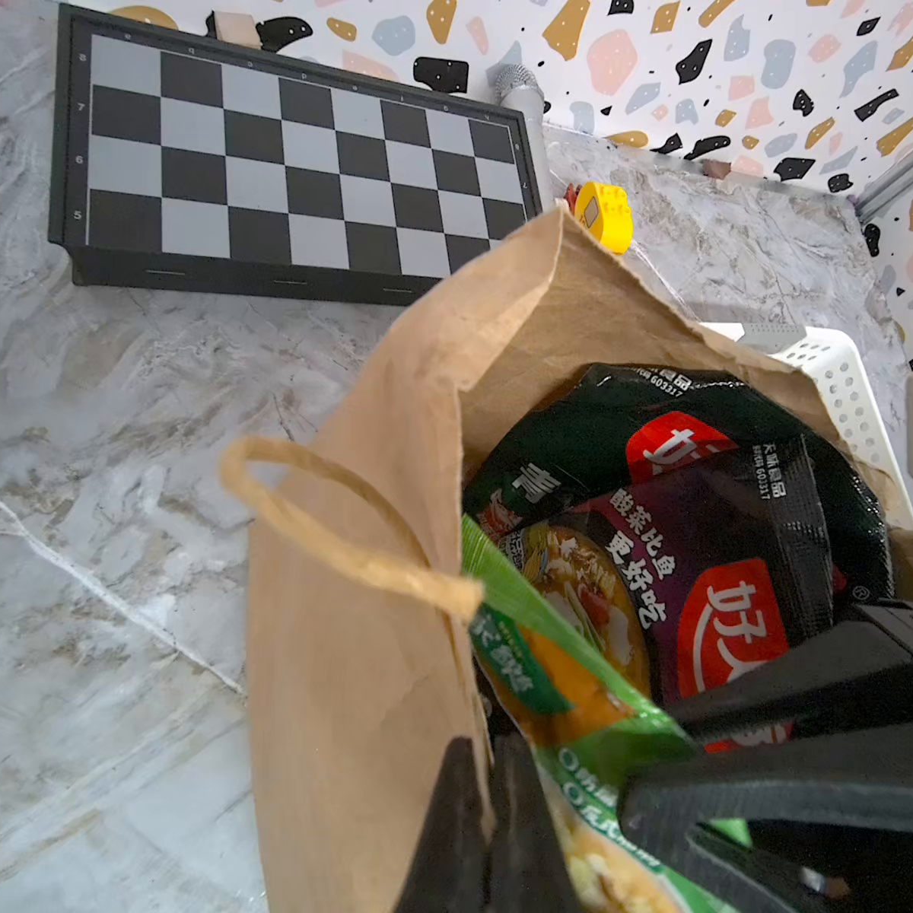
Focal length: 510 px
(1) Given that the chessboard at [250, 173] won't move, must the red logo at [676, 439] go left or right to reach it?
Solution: left
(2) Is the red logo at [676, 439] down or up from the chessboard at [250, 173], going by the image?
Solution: down
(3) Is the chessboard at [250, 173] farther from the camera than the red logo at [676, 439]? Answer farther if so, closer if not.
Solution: farther
